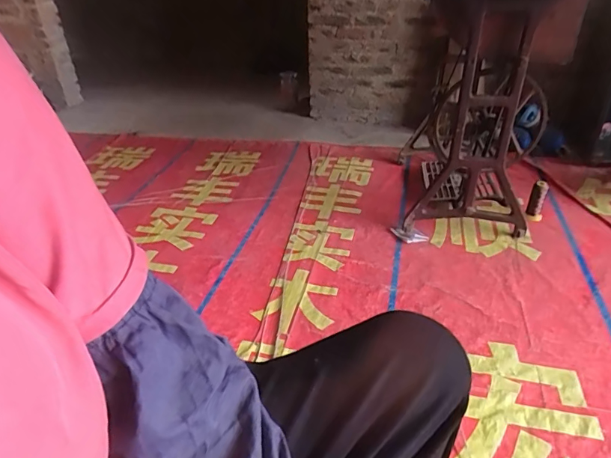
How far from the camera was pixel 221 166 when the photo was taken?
6.816 feet

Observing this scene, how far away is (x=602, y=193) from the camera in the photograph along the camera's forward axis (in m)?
1.76

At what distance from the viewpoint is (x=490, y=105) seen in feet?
4.47

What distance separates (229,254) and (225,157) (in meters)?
0.81

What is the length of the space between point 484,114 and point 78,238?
1.42 m

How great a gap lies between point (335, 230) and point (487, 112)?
609mm

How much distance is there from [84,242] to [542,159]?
86.83 inches

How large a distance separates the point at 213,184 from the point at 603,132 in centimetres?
199.0

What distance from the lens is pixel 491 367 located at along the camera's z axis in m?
1.00

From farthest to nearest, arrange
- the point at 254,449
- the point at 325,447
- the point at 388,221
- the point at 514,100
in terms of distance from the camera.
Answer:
1. the point at 388,221
2. the point at 514,100
3. the point at 325,447
4. the point at 254,449

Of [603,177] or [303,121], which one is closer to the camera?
[603,177]

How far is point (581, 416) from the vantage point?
898 mm

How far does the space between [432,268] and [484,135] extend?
0.49m

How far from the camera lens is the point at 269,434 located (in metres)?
0.32

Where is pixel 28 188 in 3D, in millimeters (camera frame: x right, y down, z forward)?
(-127, -18, 206)

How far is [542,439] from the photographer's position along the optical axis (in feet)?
2.81

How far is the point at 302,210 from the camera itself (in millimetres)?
1646

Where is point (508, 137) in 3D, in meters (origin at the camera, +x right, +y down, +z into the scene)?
(0.588, -0.266, 1.302)

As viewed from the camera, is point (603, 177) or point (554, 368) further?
point (603, 177)

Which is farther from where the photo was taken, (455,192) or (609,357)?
(455,192)

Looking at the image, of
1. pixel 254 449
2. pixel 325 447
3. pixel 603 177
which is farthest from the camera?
pixel 603 177

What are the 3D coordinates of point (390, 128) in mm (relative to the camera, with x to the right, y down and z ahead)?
(475, -563, 2507)

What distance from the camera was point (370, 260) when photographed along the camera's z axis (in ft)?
4.48
